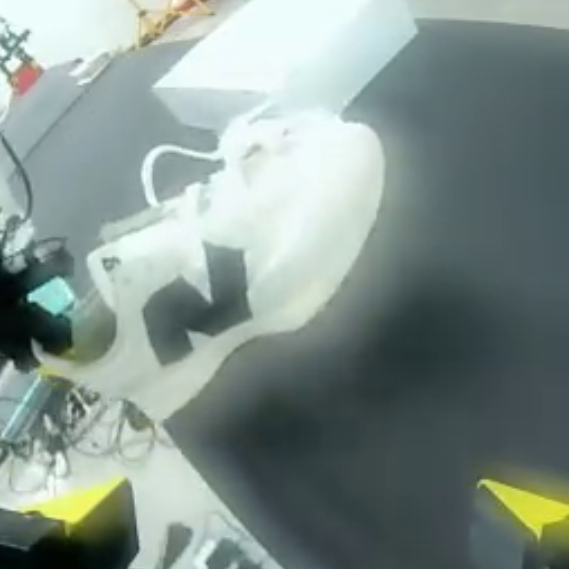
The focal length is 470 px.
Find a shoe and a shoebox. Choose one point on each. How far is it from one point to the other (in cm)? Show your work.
Shoe: pixel (238, 260), depth ~ 29.0 cm
Shoebox: pixel (308, 48), depth ~ 54.8 cm
Difference in the image plane ~ 32.0 cm
Depth difference = 54.8 - 29.0 = 25.8 cm
Straight-line distance = sqrt(difference in the image plane**2 + depth difference**2) = sqrt(32.0**2 + 25.8**2) = 41.1 cm
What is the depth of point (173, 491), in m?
1.386
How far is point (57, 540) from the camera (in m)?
0.069
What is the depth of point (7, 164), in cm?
166.2
